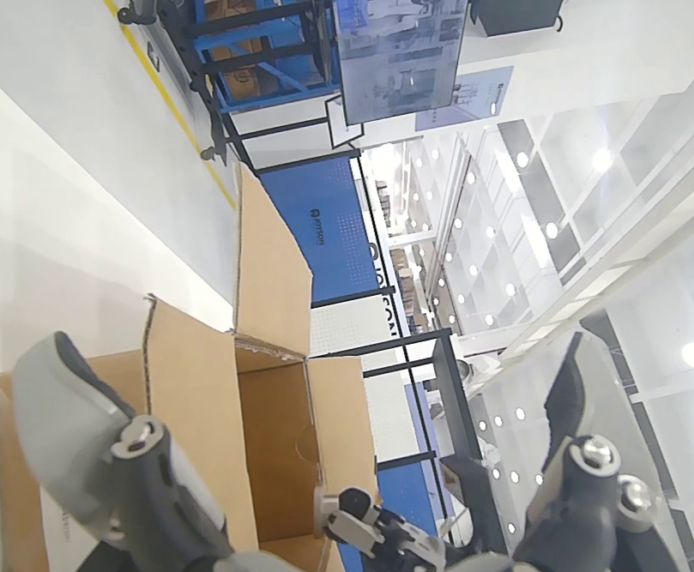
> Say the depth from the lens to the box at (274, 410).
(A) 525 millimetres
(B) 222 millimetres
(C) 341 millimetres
A
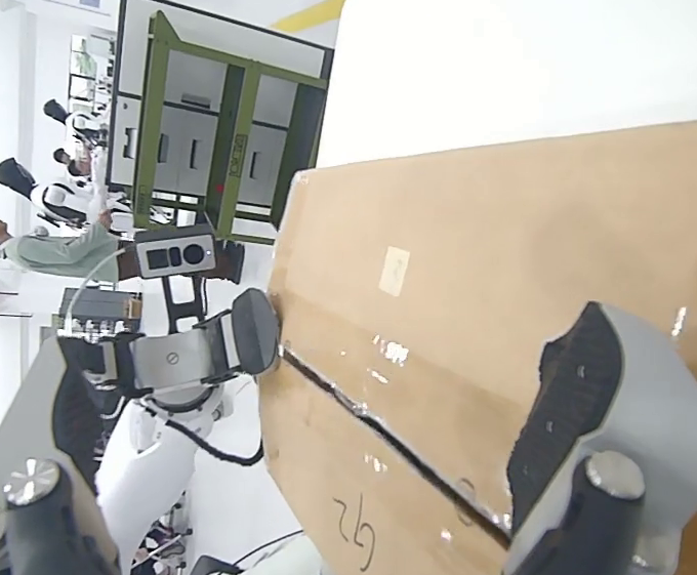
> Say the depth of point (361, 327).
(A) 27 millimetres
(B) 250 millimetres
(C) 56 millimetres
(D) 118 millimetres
B
